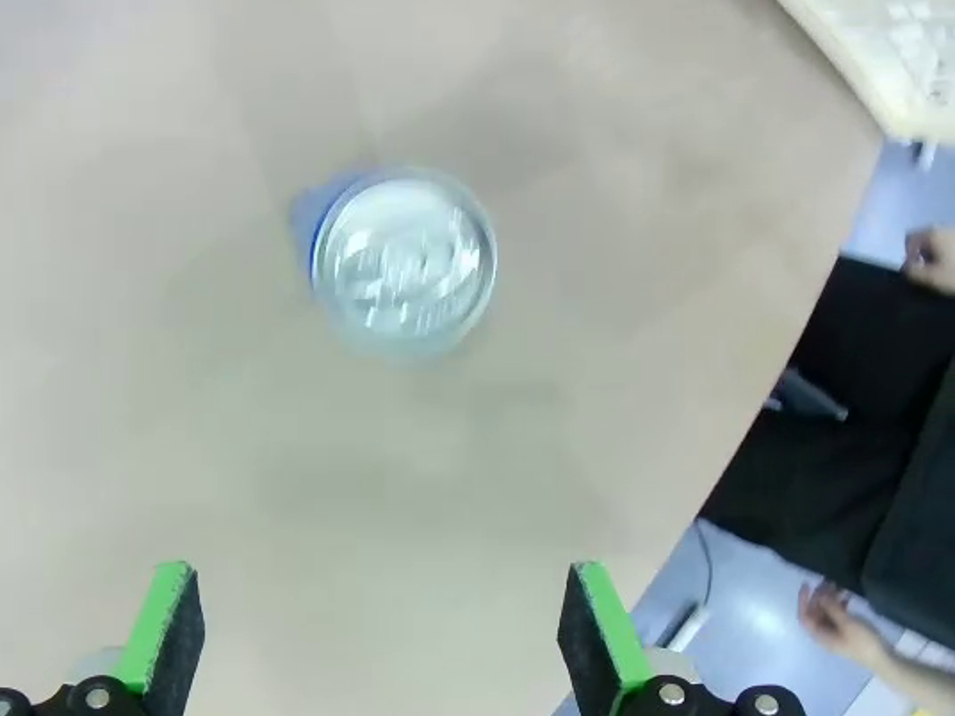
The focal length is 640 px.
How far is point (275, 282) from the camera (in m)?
0.296
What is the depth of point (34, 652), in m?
0.351
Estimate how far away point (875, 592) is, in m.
0.498
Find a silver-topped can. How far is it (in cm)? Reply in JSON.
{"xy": [403, 252], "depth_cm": 17.4}
